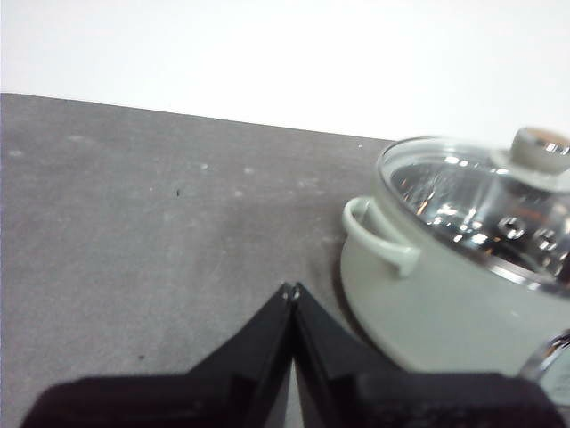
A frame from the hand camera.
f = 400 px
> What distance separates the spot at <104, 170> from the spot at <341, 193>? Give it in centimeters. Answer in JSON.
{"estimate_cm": 32.5}
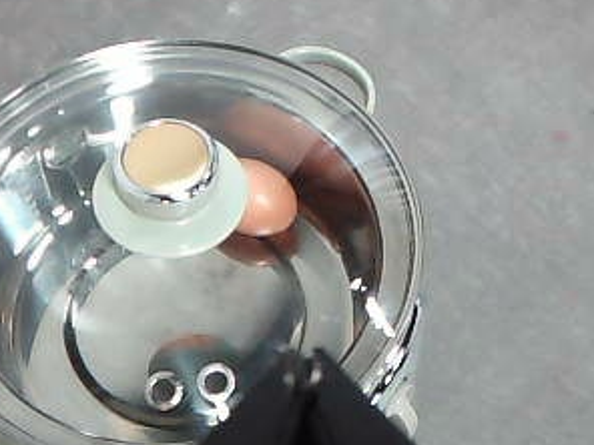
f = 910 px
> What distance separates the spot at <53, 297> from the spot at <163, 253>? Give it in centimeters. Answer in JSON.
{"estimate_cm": 15.4}
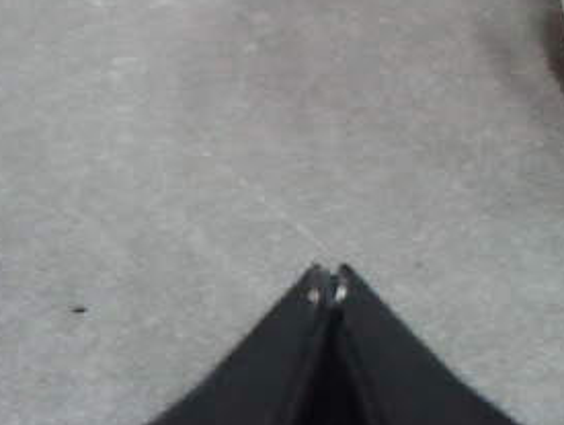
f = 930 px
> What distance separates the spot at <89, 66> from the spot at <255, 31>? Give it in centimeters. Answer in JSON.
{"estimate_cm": 6.9}
